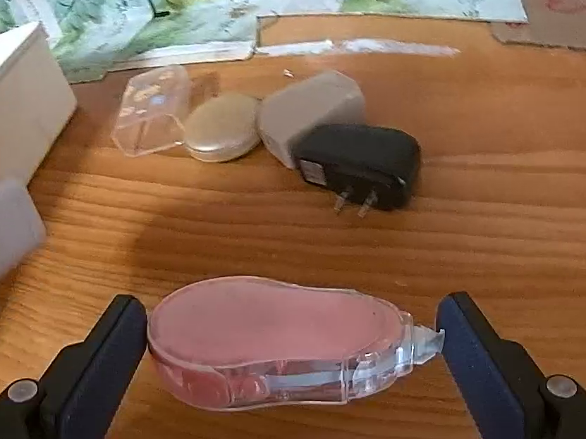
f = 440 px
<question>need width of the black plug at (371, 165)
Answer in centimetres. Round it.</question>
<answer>4 centimetres</answer>
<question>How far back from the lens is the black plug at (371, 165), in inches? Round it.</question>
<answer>8 inches</answer>
